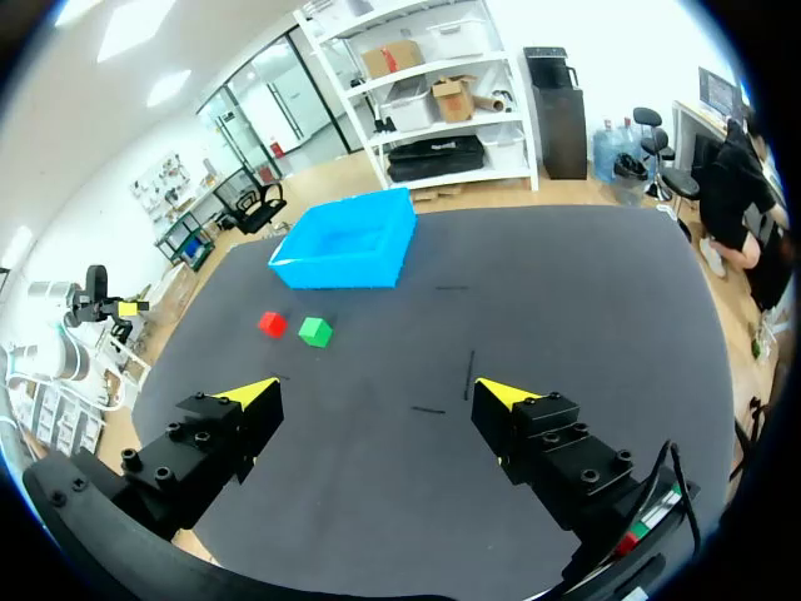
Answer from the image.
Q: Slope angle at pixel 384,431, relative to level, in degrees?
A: 0
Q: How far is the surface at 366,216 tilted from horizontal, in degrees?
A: 85
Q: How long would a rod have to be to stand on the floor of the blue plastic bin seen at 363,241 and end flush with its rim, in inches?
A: 2.7
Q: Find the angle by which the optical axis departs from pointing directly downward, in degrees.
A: 43
